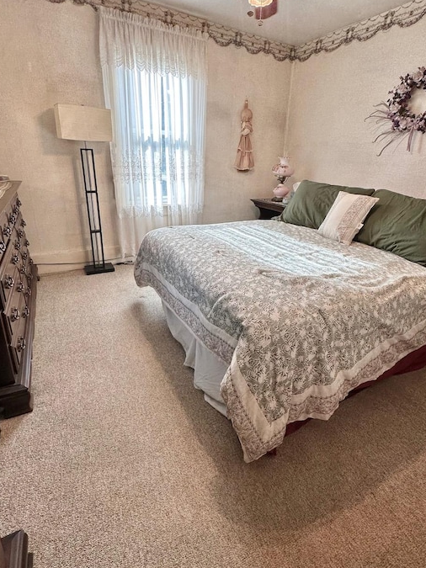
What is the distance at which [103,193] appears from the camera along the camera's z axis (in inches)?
128

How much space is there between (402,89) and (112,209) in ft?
10.2

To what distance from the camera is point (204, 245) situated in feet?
6.63

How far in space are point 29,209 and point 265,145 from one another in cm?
297

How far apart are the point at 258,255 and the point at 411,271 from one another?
3.06 ft

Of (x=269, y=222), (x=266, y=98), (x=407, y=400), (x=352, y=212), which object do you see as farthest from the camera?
(x=266, y=98)

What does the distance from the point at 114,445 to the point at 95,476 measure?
152 millimetres

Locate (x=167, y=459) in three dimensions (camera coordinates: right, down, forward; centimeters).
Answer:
(-20, 79, 141)

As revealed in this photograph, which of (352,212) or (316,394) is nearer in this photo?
(316,394)

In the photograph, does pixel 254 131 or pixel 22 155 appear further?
pixel 254 131

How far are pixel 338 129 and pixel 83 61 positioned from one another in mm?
2766

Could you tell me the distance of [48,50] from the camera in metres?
2.59

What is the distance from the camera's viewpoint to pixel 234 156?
3.83m

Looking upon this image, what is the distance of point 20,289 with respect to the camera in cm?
193

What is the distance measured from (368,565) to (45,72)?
387 centimetres

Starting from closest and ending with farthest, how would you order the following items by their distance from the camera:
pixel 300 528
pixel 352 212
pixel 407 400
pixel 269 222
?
pixel 300 528
pixel 407 400
pixel 352 212
pixel 269 222

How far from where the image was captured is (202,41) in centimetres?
311

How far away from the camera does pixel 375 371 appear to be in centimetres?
161

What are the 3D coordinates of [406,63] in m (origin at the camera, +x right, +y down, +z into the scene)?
(1.77, -2.03, 2.67)

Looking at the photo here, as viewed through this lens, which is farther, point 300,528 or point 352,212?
point 352,212

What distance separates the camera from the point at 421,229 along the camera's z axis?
2.12 m

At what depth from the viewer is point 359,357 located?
1.46m

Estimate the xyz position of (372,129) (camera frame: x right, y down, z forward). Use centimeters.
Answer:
(164, -160, 304)
